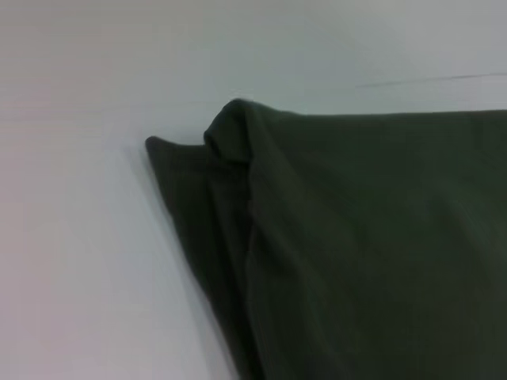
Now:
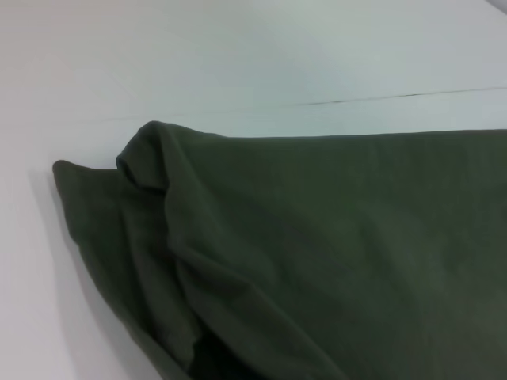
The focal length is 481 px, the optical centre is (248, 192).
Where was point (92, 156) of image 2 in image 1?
[177, 133]
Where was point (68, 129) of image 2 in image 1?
[154, 109]
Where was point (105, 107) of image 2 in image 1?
[185, 88]
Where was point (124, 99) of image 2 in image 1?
[201, 81]
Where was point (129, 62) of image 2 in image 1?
[203, 45]
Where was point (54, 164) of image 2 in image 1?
[146, 140]
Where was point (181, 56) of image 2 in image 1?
[250, 39]
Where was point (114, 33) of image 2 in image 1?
[187, 19]
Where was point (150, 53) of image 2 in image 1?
[221, 37]
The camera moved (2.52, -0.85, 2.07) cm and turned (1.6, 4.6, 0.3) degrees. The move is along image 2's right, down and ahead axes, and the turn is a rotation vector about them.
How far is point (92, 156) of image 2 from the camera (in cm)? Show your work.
Same point in image 1: (177, 133)
Lens distortion: small
With the camera's turn undone = (177, 133) rotated by (-1.6, -4.6, -0.3) degrees = (137, 146)
Disparity in x = 137 - 92 = 45 px
Pixels from centre = 137 - 248 = -111 px
Depth = (focal length × move right - pixels from centre × move ahead) / disparity = (481 × 2.52 - (-111) × 2.07) / 45 = (1212.12 - (-229.77)) / 45 = 1441.89 / 45 = 32.0 cm
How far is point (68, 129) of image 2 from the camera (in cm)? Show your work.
Same point in image 1: (154, 109)
Lens distortion: small
With the camera's turn undone = (154, 109) rotated by (-1.6, -4.6, -0.3) degrees = (113, 122)
Disparity in x = 113 - 68 = 45 px
Pixels from centre = 113 - 248 = -135 px
Depth = (focal length × move right - pixels from centre × move ahead) / disparity = (481 × 2.52 - (-135) × 2.07) / 45 = (1212.12 - (-279.45)) / 45 = 1491.57 / 45 = 33.1 cm
